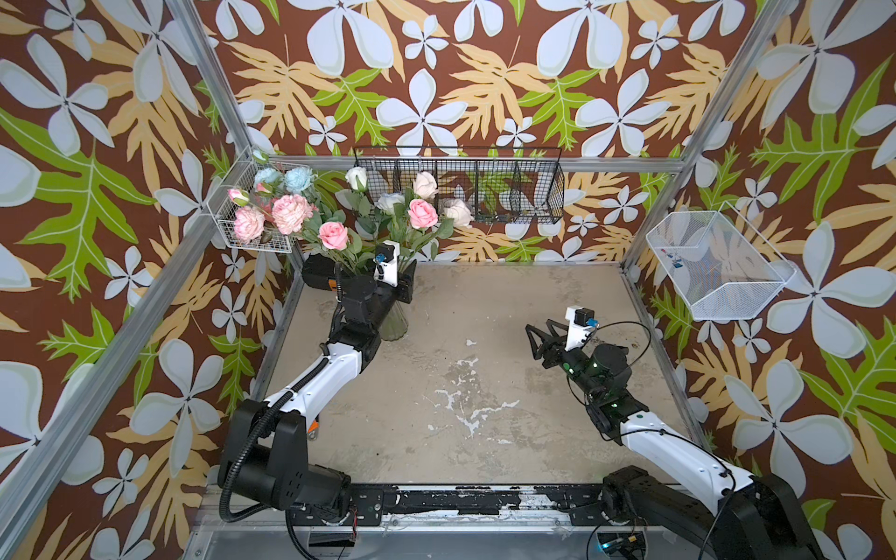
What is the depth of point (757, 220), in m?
0.738
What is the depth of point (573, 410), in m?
0.912
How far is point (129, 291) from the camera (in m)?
0.583
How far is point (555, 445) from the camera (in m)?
0.845
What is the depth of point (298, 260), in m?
1.222
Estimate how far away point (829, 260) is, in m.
0.591
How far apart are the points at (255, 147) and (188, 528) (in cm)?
91.7
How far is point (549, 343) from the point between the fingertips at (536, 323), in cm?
9.9
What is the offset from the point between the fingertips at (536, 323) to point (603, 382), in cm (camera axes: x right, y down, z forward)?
7.9, 9.8, -16.7
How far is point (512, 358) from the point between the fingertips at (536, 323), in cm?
22.2
